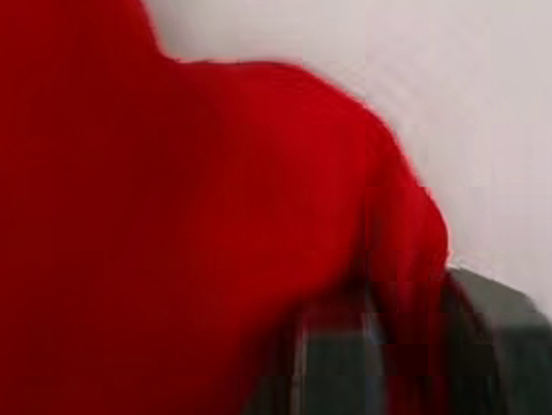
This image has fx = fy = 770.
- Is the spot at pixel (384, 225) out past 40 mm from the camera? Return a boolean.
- True
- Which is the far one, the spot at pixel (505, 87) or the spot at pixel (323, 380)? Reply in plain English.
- Of the two, the spot at pixel (505, 87) and the spot at pixel (323, 380), the farther is the spot at pixel (505, 87).
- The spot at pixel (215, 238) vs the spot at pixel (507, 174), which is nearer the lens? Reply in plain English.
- Out of the spot at pixel (215, 238) and the spot at pixel (507, 174), closest to the camera is the spot at pixel (215, 238).
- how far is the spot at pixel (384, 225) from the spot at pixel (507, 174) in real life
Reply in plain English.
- The Euclidean distance from the spot at pixel (507, 174) to the spot at pixel (384, 225) measures 30 mm.
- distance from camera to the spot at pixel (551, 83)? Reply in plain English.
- From the look of it, the spot at pixel (551, 83) is 117 mm from the camera.
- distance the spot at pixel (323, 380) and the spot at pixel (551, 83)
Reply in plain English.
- Straight-line distance, the spot at pixel (323, 380) to the spot at pixel (551, 83): 71 mm.
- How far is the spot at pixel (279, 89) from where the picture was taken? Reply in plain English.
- The camera is separated from the spot at pixel (279, 89) by 99 mm.
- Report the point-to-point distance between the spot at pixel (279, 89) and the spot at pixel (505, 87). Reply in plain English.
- The spot at pixel (279, 89) and the spot at pixel (505, 87) are 37 mm apart.
